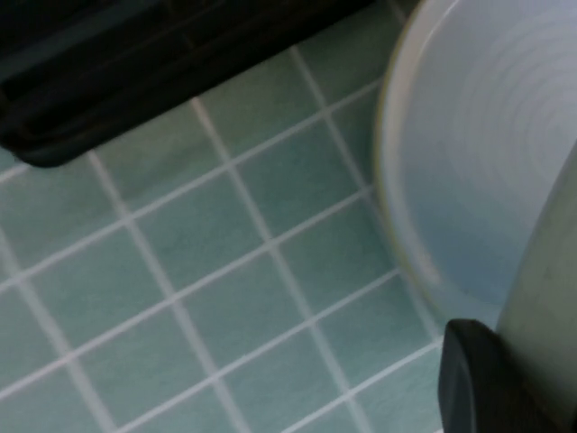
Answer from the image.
[INFO] measured distance the surface at (445, 48) to the surface at (9, 26): 18.0 centimeters
[INFO] measured depth of the surface at (486, 105): 24.8 centimeters
[INFO] camera depth of the plate at (487, 134): 24.9 centimeters
